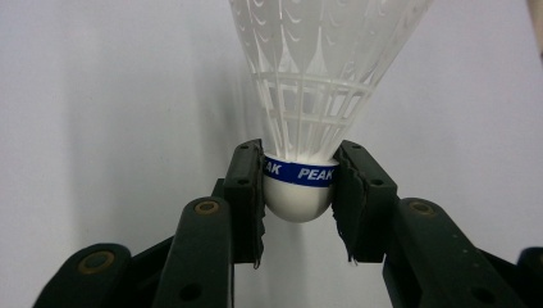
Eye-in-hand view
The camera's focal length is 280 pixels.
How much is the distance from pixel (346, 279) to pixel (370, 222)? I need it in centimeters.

Close to 8.1cm.

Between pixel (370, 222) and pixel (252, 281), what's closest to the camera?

I'd say pixel (370, 222).

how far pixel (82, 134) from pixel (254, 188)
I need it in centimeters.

It's about 11.9cm.

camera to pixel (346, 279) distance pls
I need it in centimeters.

Around 14.2cm.

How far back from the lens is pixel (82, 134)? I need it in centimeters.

About 14.7cm.

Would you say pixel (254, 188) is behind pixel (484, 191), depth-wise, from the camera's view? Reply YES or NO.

NO

